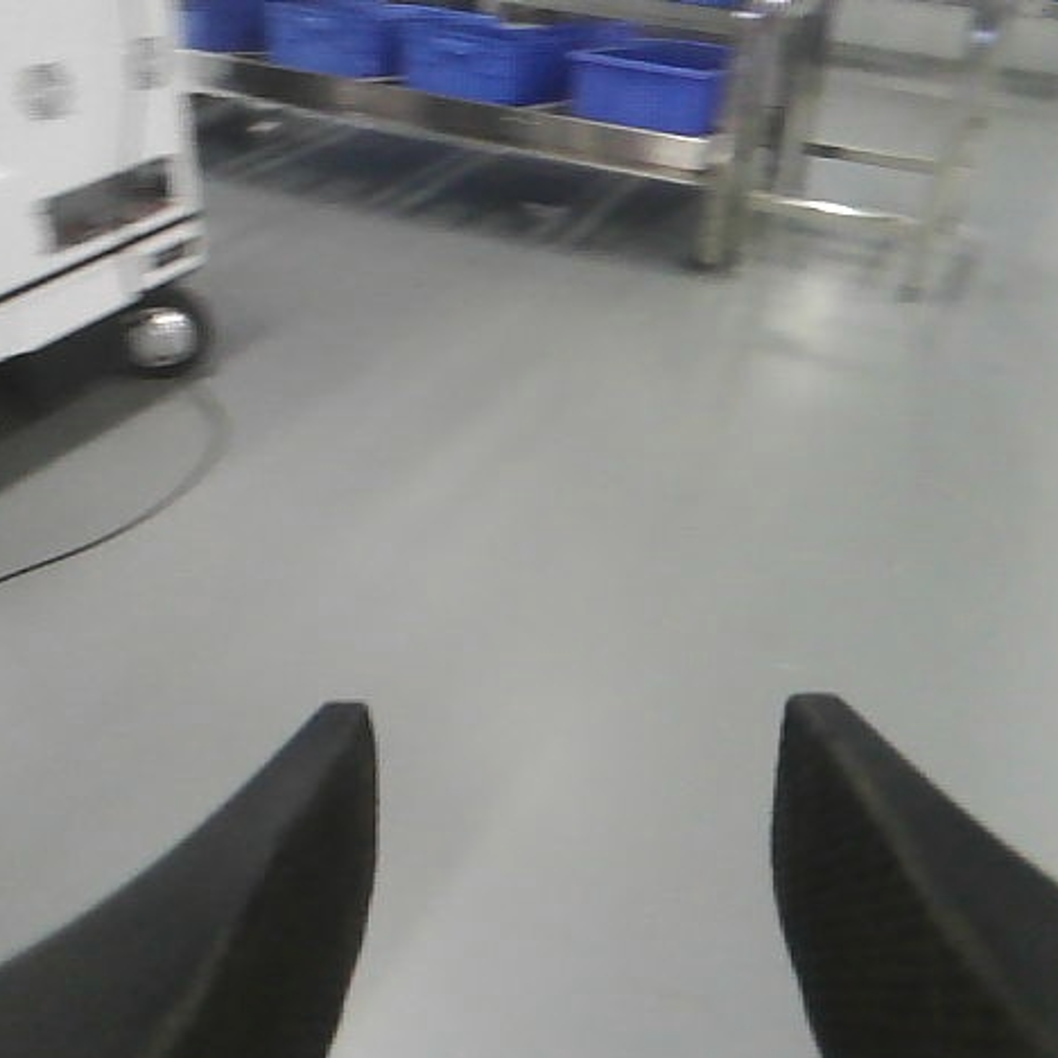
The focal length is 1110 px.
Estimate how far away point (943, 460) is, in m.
2.205
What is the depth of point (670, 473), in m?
2.108
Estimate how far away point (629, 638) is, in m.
1.692
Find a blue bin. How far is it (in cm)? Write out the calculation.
Location: (645, 84)
Edges: (573, 88), (724, 88)
Span in pixels = 724 - 573 = 151 px
Actual span ~ 36.8 cm
Distance = focal length * actual span / span in pixels = 1110 * 36.8 / 151 = 270.5 cm
